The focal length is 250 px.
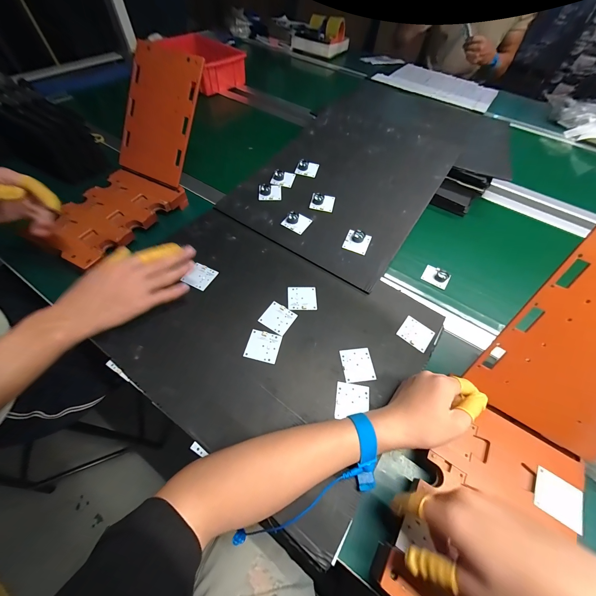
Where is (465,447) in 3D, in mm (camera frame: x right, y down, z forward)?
(207, 183, 308)

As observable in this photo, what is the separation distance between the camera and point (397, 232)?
484 millimetres

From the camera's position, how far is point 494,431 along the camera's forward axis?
1.042 ft

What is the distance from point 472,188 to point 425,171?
0.132 m

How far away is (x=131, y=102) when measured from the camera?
0.487 meters

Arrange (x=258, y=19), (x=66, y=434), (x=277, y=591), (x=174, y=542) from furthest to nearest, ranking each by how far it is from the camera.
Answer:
(x=258, y=19) → (x=66, y=434) → (x=277, y=591) → (x=174, y=542)

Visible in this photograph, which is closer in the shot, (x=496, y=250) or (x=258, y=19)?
(x=496, y=250)

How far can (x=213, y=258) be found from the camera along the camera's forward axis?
17.65 inches

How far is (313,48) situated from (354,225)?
42.77 inches

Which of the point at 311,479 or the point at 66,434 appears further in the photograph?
the point at 66,434

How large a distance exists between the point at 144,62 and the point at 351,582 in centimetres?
104.2

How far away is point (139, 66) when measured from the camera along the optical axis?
463 millimetres

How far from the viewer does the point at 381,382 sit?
352 millimetres

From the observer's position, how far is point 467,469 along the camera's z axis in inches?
11.63

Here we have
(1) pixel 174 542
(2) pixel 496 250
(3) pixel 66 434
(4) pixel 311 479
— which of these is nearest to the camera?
(1) pixel 174 542

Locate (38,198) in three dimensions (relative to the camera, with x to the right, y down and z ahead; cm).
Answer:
(-33.6, -12.8, 32.4)

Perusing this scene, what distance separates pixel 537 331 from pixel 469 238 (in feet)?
1.082

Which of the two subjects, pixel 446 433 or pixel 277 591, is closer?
pixel 446 433

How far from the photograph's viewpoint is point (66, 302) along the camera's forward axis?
299 millimetres

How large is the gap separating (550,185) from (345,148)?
94.9 cm

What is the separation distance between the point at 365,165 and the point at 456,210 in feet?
0.780

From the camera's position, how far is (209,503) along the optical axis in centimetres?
22.7

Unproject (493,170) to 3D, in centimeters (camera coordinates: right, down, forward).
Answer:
(46.0, -29.9, 59.0)
